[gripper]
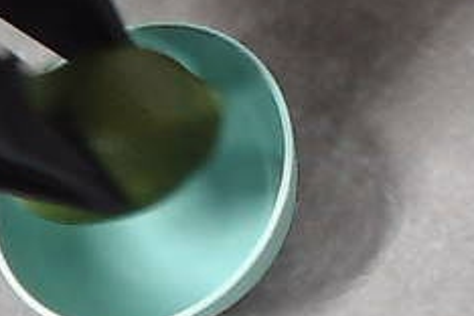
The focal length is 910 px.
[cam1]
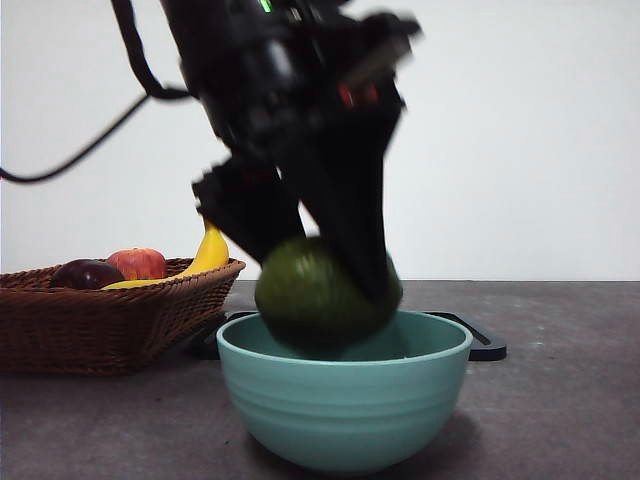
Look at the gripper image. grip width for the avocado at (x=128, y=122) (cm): 4.9
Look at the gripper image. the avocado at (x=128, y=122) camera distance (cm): 27.1
